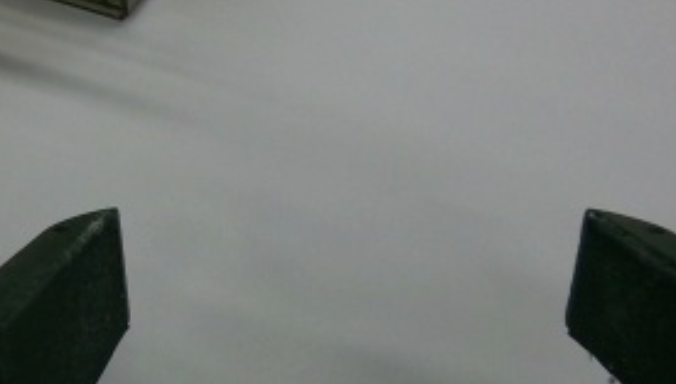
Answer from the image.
**what depth is the bare table at [419, 126] at
[millimeters]**
179 mm

**How far does the camera sit from the surface at [320, 112] (millimeters)?**
174 mm

**Could you figure out which of the surface at [6, 1] and the surface at [650, 52] is farther away?**
The surface at [650, 52]

**What distance separates the surface at [660, 301] from the camera (millimeters)?**
79 mm

**Tell me the distance from the camera to the surface at [352, 380]. [millimeters]**
126 mm

**please estimate depth for the surface at [377, 48]
[millimeters]**
199 mm

**quick q: the surface at [409, 18] under 100 mm from the cam?**
No

**Measure how far the surface at [660, 301] and the bare table at [419, 126] are from each other. [millimeters]**
109 mm

